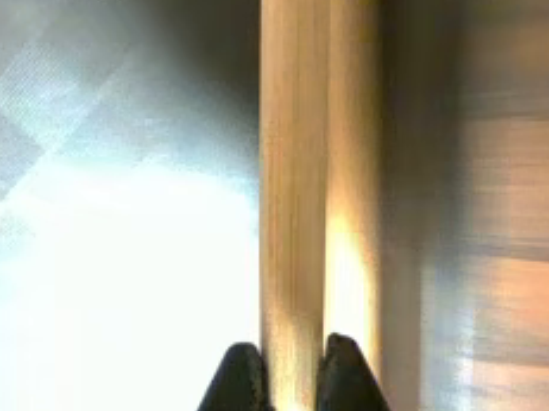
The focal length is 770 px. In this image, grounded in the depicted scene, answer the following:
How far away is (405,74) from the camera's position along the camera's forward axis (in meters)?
0.116

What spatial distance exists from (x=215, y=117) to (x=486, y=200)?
4.6 centimetres

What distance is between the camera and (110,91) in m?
0.116

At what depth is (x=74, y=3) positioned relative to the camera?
0.110 meters

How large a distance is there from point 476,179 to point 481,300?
2.2 cm

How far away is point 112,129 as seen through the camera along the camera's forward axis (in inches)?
4.66

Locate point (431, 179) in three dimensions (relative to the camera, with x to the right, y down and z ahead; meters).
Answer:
(0.025, -0.004, 0.123)

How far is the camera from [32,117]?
118 millimetres

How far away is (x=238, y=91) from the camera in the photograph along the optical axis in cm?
11.5

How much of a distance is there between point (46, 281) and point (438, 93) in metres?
0.071

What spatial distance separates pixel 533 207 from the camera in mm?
126

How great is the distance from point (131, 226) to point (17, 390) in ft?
0.128

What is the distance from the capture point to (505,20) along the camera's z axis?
112 millimetres

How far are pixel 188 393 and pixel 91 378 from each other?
0.056 feet

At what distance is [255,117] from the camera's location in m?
0.117

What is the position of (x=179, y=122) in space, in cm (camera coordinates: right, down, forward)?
(-1.5, -1.3, 11.8)

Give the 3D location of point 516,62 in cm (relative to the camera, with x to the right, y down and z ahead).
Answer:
(3.7, -2.2, 11.5)

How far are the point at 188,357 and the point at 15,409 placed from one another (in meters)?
0.033
